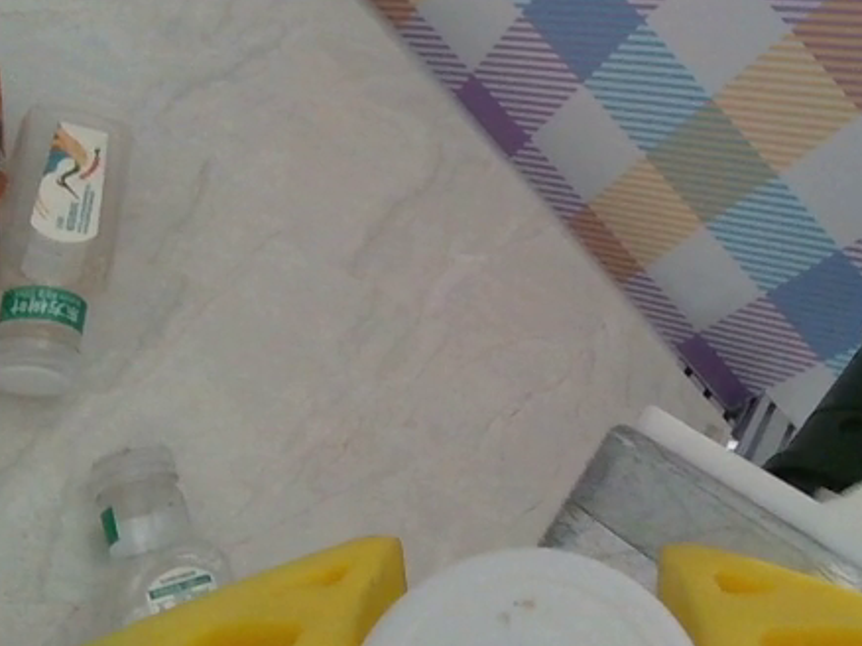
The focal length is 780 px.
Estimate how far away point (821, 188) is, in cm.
65.6
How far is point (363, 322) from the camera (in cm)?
56.1
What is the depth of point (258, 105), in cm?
59.6
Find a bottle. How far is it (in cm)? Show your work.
Pixel: (58, 225)
Edge pixels: (30, 394), (77, 110)
Apparent span = √((77 - 30)² + (394 - 110)²) = 288 px
Actual span ≈ 16.5 cm
Distance from the camera = focal length × actual span / apparent span = 780 × 16.5 / 288 = 44.7 cm
